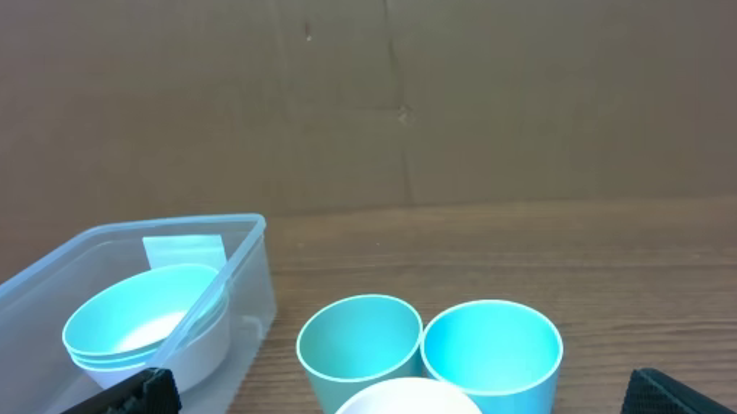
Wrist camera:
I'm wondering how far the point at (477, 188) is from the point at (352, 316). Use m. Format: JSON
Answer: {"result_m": 0.345}
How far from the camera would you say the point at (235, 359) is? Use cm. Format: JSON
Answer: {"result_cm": 36.7}
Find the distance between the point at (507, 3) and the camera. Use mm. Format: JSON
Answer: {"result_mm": 509}
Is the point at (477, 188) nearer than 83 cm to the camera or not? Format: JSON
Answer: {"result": true}
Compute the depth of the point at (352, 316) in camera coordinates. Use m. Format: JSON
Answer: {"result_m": 0.311}
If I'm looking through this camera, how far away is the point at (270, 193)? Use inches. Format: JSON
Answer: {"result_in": 26.5}
